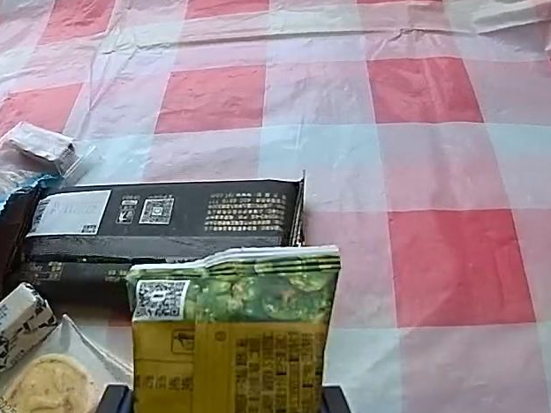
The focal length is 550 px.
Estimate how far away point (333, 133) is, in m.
0.25
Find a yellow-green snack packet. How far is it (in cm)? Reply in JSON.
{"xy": [228, 330], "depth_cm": 11.5}
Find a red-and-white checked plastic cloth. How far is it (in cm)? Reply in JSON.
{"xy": [542, 35], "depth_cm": 26.1}
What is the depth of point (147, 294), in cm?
12.3
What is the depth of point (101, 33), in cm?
34.2
